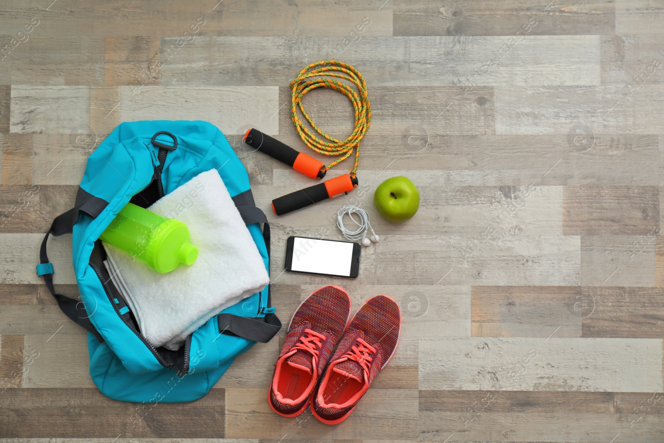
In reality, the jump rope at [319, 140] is 21cm wide.
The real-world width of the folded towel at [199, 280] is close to 26cm.
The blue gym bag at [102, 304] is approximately 41cm in width.
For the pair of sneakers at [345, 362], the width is 19cm.
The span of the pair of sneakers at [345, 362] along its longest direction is 29cm.
